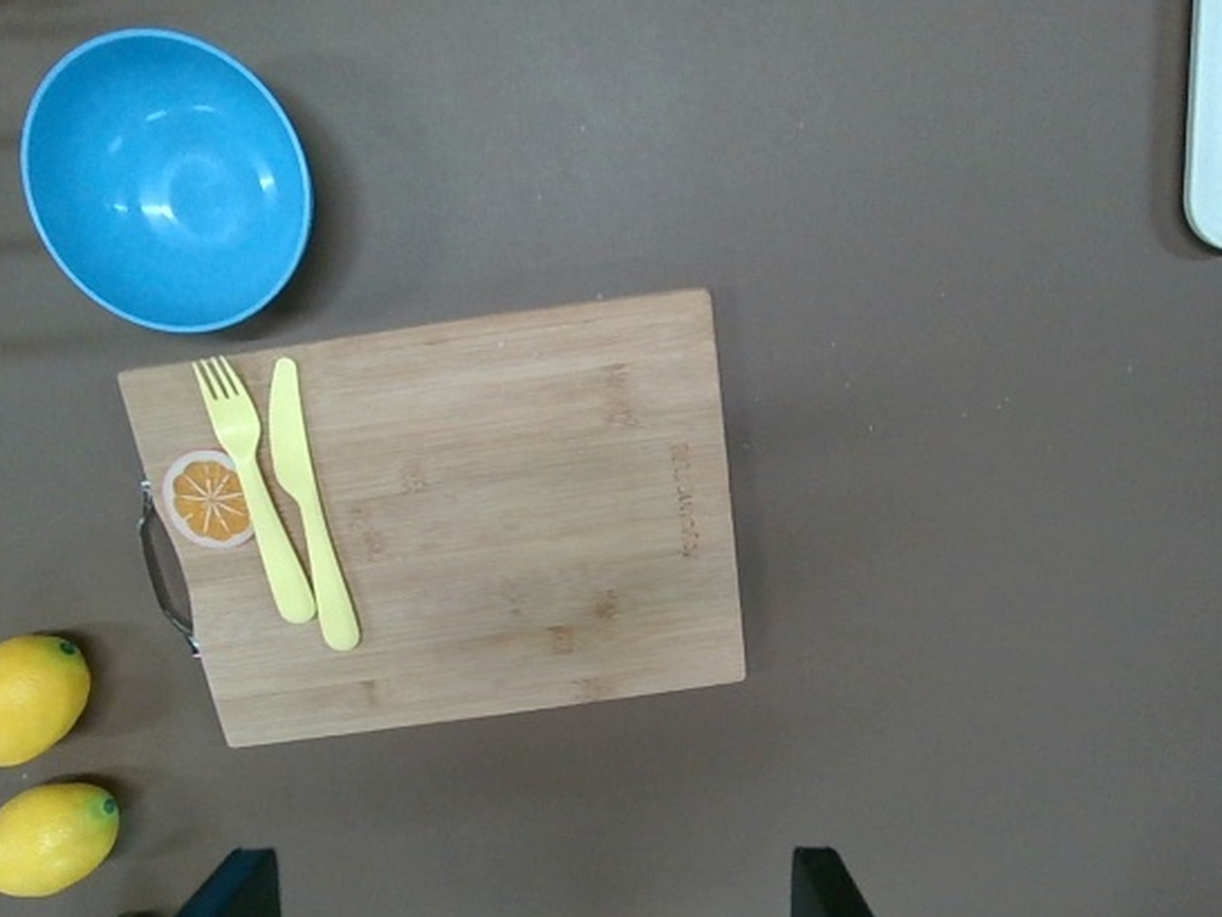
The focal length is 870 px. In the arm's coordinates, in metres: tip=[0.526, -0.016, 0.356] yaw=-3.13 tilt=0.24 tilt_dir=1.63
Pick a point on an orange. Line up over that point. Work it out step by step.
Orange: at (205, 501)
Where the gripper would land: (565, 450)
Error right in the image: about -0.206 m
Error up in the image: about -0.023 m
Image right, in the arm's axes = (cos(yaw), sin(yaw)) = (cos(-3.13), sin(-3.13)) = (-1.000, -0.012)
Image up, in the arm's axes = (-sin(yaw), cos(yaw)) = (0.012, -1.000)
Move = error right * image right + error up * image up = -0.206 * (-1.000, -0.012) + (-0.023) * (0.012, -1.000) = (0.206, 0.025) m
Target = tip + move = (0.526, -0.016) + (0.206, 0.025) = (0.732, 0.009) m
Length of the move = sqrt(0.206^2 + 0.025^2) = 0.208 m
Lined up already (within 0.02 m)? 0.208 >= 0.02, so no
